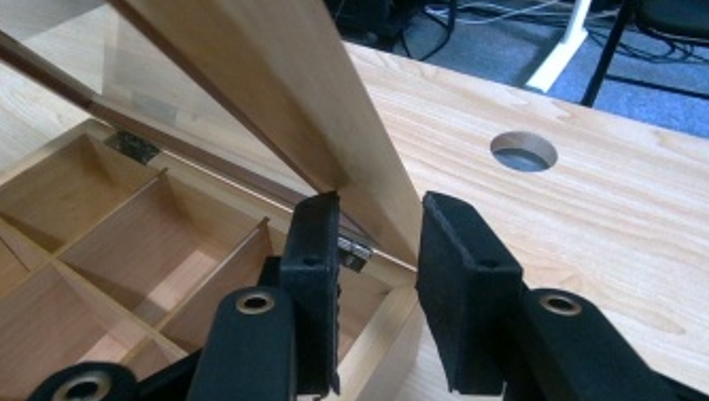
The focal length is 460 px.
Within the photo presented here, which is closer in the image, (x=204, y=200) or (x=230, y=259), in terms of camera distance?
(x=230, y=259)

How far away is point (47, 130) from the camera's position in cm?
39.4

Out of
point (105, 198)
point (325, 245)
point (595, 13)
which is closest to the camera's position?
point (325, 245)

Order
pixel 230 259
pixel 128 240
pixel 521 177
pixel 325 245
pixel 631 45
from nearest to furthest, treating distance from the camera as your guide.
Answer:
pixel 325 245, pixel 230 259, pixel 128 240, pixel 521 177, pixel 631 45

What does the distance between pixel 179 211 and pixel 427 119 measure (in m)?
0.223

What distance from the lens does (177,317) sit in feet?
0.598

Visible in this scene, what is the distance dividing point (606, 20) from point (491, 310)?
2.140 metres

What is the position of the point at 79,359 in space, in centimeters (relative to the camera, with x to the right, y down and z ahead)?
(-14.2, 8.2, 22.9)

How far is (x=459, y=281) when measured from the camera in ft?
0.255

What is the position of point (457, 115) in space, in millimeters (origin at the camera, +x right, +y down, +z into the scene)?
(87, -72, 398)

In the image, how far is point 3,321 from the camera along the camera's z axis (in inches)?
7.34

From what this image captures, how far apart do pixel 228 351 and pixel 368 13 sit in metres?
1.297

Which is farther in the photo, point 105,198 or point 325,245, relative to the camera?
point 105,198

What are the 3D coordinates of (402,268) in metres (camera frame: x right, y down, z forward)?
(0.020, 0.028, 0.193)

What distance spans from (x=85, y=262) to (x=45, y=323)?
3.2 cm

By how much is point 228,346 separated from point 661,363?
10.17 inches

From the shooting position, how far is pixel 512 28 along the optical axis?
6.099 ft

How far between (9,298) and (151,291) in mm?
85

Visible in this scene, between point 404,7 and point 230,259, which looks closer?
point 230,259

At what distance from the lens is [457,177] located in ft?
1.127

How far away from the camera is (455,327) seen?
0.080 m

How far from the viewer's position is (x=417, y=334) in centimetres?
21.3

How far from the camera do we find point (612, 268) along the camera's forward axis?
28.3 cm
